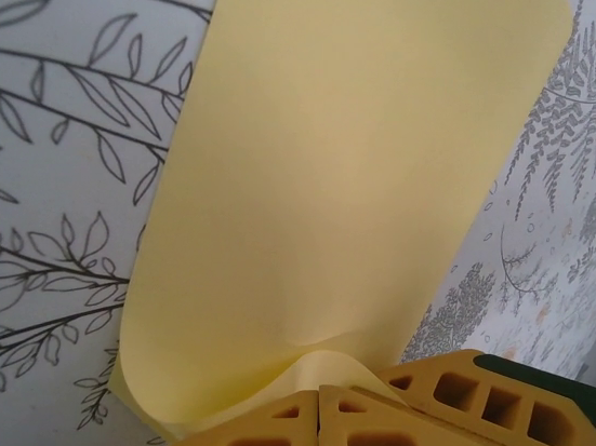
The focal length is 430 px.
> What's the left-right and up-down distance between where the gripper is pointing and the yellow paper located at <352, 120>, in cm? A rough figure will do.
1 to the right and 6 up
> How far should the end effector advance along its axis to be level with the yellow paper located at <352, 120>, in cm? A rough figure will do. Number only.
2
